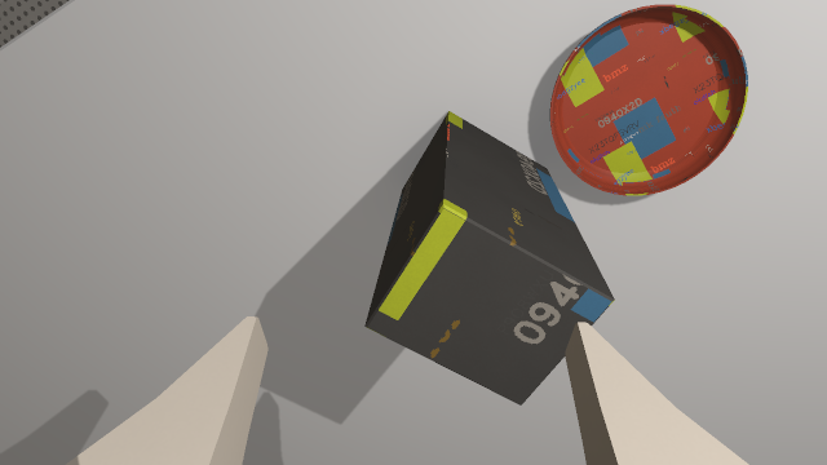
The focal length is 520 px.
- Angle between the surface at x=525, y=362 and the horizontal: 0 deg
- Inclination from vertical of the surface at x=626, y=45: 90 deg
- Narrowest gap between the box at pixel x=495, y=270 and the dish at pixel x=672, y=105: 0.4 inches
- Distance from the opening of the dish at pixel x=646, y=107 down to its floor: 0.5 inches
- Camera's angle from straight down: 25 deg
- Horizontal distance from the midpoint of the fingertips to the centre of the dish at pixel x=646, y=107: 4.2 inches
